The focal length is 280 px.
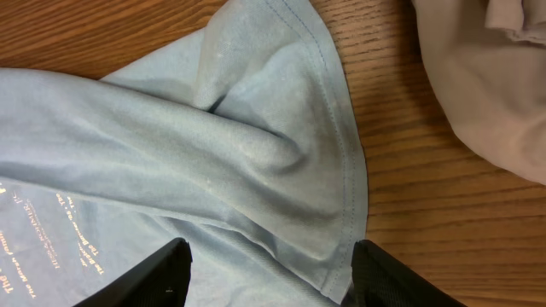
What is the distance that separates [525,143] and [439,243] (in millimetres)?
84

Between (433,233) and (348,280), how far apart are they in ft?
0.213

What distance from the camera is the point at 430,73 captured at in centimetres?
11.6

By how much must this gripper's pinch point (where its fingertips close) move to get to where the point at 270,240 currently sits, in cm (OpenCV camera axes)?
(0.1, 3.0, 10.7)

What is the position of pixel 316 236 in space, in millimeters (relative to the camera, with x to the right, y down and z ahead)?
(32, 58, 190)

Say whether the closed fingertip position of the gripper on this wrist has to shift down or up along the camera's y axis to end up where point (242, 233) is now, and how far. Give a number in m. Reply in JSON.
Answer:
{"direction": "down", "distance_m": 0.025}

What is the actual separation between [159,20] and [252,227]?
160 mm

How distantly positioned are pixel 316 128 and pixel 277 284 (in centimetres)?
12.8

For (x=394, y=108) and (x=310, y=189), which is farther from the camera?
(x=310, y=189)

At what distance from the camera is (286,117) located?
17.1 cm

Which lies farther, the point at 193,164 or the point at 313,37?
the point at 193,164

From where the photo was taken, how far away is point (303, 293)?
0.677 feet

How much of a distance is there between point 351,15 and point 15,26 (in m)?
0.266

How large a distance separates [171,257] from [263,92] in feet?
0.392

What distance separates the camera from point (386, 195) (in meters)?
0.176

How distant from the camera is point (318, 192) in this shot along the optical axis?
18.4 centimetres

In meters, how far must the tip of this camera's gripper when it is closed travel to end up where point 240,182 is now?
0.095

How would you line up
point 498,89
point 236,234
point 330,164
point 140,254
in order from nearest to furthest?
point 498,89 → point 330,164 → point 236,234 → point 140,254

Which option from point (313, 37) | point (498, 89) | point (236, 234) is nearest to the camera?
point (498, 89)

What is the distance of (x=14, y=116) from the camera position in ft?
0.784

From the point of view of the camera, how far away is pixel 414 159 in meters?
0.166

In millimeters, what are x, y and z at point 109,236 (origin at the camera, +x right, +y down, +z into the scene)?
(-149, 78, 255)

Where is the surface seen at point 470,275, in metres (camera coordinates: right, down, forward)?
(0.127, 0.078, 0.173)

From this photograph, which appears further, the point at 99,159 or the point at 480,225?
the point at 99,159

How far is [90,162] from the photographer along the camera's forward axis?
226mm

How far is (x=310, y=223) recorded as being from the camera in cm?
18.9

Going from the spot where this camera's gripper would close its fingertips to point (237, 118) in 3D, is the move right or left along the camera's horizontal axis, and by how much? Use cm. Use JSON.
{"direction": "left", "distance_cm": 2.2}
